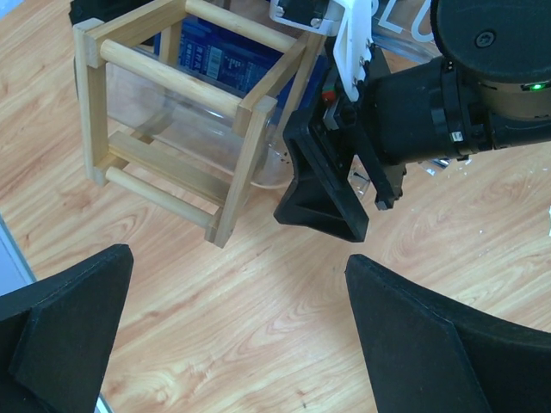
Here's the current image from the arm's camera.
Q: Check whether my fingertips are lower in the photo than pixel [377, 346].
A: No.
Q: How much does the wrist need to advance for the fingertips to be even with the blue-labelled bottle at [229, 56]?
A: 253 mm more.
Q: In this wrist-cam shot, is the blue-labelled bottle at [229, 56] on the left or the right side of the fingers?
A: Hmm, left.
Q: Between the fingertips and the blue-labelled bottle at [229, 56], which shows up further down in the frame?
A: The fingertips are further down in the frame.
